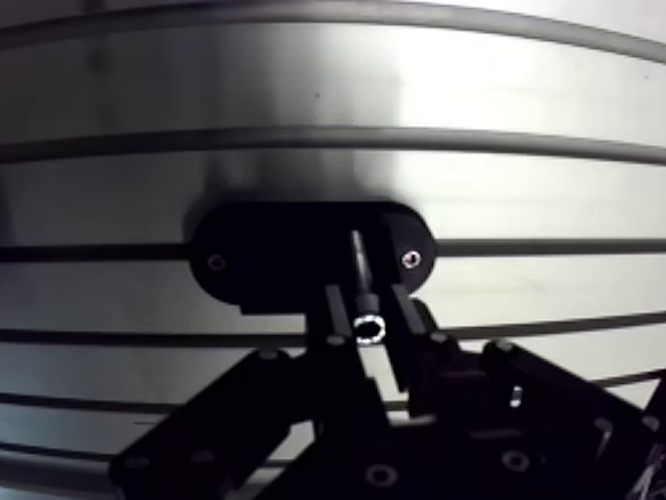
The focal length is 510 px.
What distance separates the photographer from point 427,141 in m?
0.21

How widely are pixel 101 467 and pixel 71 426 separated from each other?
4.5 cm

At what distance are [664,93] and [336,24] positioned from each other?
159 mm

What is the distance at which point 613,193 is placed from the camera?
22.1 centimetres

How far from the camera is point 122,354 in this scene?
239mm

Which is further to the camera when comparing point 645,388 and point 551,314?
point 645,388

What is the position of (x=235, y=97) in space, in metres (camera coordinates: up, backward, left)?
(0.057, -0.184, 0.036)

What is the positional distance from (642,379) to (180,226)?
31.0cm

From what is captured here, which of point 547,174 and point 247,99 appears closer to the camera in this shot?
point 247,99

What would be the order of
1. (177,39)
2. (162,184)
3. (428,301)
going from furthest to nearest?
1. (428,301)
2. (162,184)
3. (177,39)

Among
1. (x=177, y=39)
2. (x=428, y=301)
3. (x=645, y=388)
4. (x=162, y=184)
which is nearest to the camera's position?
(x=177, y=39)

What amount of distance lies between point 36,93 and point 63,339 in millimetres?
130

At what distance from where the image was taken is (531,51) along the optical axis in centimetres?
18.5

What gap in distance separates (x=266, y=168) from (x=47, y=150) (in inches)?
3.76

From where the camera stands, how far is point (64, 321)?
0.742 ft

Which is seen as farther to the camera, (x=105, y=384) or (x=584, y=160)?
(x=105, y=384)

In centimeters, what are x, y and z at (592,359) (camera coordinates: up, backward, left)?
(-6.5, -27.5, -15.8)

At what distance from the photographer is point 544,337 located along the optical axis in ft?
0.86

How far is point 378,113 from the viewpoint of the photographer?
0.19 m

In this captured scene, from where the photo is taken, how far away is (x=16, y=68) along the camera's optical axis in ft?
0.54

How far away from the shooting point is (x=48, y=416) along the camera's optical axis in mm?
260

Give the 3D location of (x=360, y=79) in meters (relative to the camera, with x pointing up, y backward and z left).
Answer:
(0.064, -0.185, -0.011)

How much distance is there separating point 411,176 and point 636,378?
229 mm
